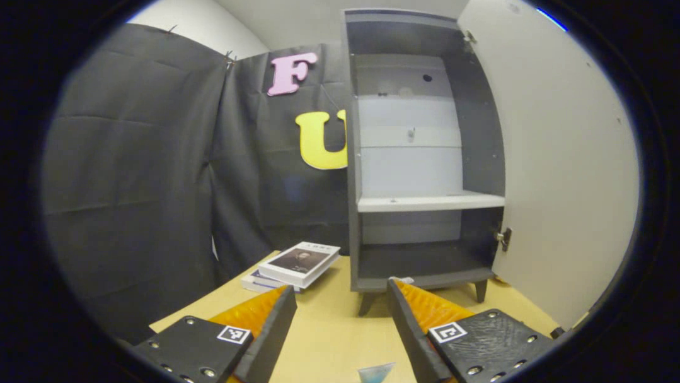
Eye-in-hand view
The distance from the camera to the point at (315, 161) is 39 in.
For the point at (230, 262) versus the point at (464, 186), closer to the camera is the point at (464, 186).
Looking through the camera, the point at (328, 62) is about 39 in away.
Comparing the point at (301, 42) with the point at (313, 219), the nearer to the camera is the point at (313, 219).
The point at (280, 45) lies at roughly 80 in from the camera.
